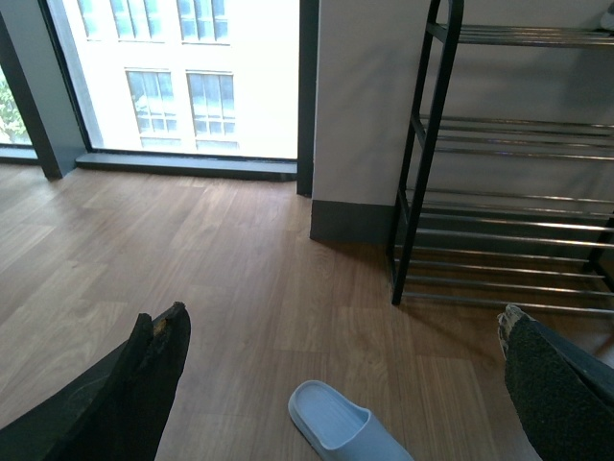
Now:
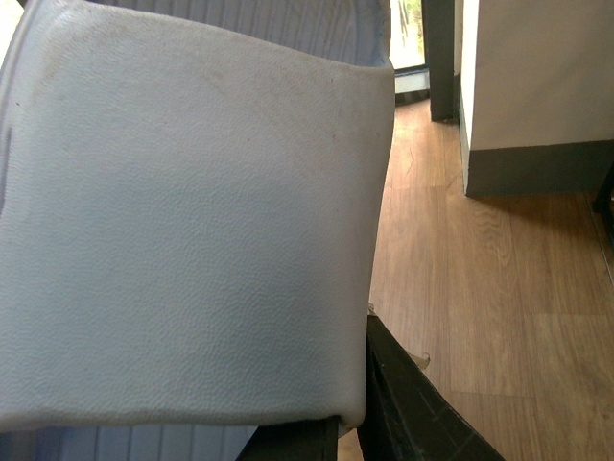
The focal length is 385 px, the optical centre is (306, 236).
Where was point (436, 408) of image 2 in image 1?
on the gripper
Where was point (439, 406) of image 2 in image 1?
on the gripper
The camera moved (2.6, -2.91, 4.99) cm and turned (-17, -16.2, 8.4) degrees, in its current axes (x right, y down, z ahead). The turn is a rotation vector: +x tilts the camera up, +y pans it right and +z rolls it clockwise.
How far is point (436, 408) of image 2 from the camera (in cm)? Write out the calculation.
In image 1: it moves with the camera, so can't triangulate
Depth by eye ≈ 6.4 cm
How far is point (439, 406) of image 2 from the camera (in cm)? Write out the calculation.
In image 1: it moves with the camera, so can't triangulate
Depth by eye ≈ 6.5 cm
